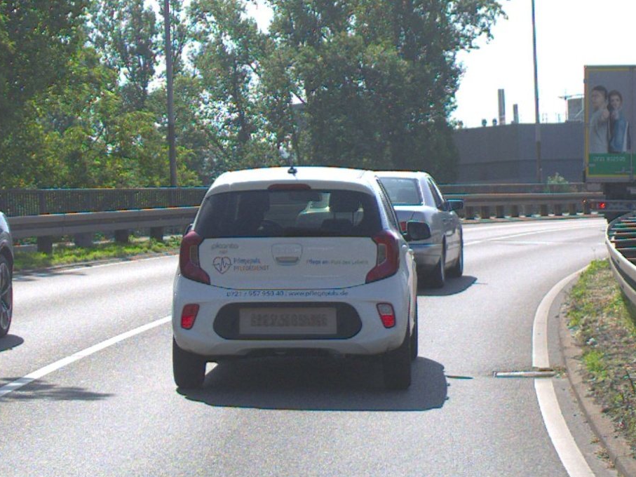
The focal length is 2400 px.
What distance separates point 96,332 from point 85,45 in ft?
78.9

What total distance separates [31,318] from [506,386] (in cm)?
613

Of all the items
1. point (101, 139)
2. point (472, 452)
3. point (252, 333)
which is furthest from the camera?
point (101, 139)

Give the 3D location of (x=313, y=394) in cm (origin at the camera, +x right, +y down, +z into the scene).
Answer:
(-3, 101, 1568)

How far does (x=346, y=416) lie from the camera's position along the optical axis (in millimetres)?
14605

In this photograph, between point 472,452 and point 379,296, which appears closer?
point 472,452

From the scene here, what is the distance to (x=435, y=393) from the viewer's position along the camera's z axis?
15699mm

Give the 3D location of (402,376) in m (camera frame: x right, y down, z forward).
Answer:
(0.54, 0.88, 15.40)

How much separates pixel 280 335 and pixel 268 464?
2.72 meters

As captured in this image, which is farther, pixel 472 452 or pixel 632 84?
pixel 632 84

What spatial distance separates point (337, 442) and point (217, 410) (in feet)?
6.03

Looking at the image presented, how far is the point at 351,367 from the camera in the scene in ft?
50.0

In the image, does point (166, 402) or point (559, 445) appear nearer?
point (559, 445)

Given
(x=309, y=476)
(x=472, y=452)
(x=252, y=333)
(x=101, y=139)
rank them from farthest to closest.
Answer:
1. (x=101, y=139)
2. (x=252, y=333)
3. (x=472, y=452)
4. (x=309, y=476)

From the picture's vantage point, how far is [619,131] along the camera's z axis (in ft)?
177

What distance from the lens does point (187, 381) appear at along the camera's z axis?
50.5ft

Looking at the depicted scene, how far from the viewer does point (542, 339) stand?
2030cm

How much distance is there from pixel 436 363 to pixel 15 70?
25.9m

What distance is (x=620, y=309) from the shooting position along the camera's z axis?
2138 centimetres

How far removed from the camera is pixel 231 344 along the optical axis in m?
15.3

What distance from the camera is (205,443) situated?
1307 centimetres

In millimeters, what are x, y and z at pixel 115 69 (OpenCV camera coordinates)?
(-4321, -3574, 51103)

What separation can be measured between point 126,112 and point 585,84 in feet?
33.7
